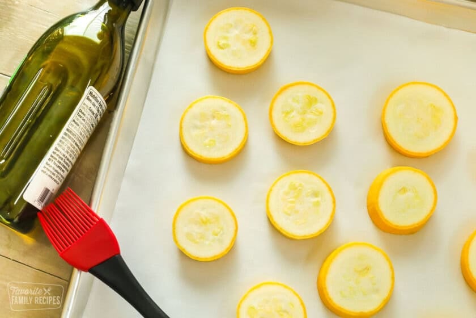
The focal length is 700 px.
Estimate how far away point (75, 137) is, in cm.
44.8
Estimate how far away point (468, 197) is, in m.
0.485
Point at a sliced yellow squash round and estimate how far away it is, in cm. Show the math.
Position in the image: (419, 119)
Endpoints: (406, 155), (431, 84)
Size in the image = sqrt((431 - 406)^2 + (155 - 84)^2) = 75 px
Actual size: about 5.3 cm
Distance from the camera = focal length * actual size / size in the image = 700 * 5.3 / 75 = 49.5 cm
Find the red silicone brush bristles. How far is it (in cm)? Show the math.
Position in the image: (77, 231)
Endpoints: (50, 204), (105, 260)
Size in the image = sqrt((105 - 50)^2 + (260 - 204)^2) = 78 px
Actual size: about 5.0 cm
Distance from the camera = focal length * actual size / size in the image = 700 * 5.0 / 78 = 44.9 cm
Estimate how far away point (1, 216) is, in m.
0.446
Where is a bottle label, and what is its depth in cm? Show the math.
Position in the image: (65, 149)
Endpoints: (32, 204), (99, 94)
Size in the image = sqrt((99 - 32)^2 + (204 - 94)^2) = 129 px
Actual size: about 8.2 cm
Distance from the camera = focal length * actual size / size in the image = 700 * 8.2 / 129 = 44.5 cm
